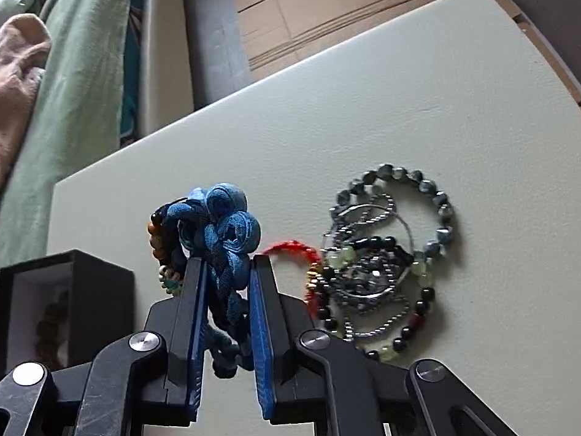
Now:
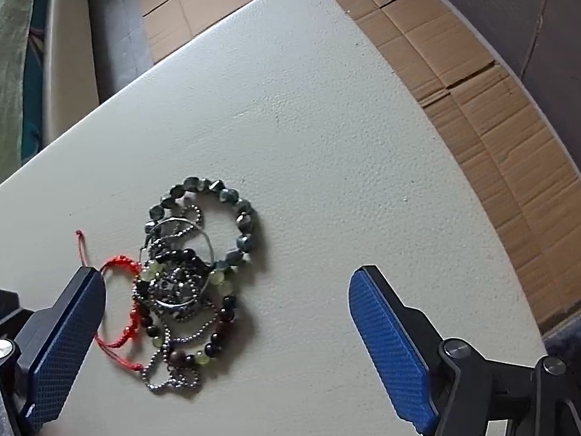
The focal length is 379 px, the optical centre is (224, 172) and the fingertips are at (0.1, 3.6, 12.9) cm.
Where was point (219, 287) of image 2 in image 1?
[420, 278]
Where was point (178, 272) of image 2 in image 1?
[375, 261]
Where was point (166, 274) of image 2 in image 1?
[358, 263]
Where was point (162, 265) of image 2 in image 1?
[357, 252]
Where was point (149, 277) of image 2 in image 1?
[336, 265]
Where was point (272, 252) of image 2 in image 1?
[468, 247]
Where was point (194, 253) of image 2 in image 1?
[395, 242]
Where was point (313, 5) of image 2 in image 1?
[487, 18]
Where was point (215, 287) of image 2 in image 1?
[416, 277]
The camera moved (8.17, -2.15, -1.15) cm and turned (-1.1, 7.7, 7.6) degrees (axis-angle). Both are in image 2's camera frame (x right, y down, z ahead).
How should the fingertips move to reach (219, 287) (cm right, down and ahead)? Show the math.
In image 1: (420, 278)
Lens distortion: too large to triangulate
Estimated depth ~ 19.7 cm
Right of the camera ~ -0.3 cm
Down from the camera ~ 6.2 cm
Offset = (right, down, depth) - fingertips = (-0.3, 6.2, 19.7) - (0.1, 3.6, 12.9) = (-0.4, 2.6, 6.8) cm
Between the fingers? no
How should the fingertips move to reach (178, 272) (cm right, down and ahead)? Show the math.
In image 1: (375, 261)
Lens distortion: too large to triangulate
Estimated depth ~ 20.1 cm
Right of the camera = (x - centre x) * depth / focal length = (178 - 224) * 20.1 / 379 = -2.4 cm
Down from the camera = (y - centre y) * depth / focal length = (272 - 172) * 20.1 / 379 = 5.3 cm
Offset = (right, down, depth) - fingertips = (-2.4, 5.3, 20.1) - (0.1, 3.6, 12.9) = (-2.5, 1.7, 7.2) cm
Between the fingers? no
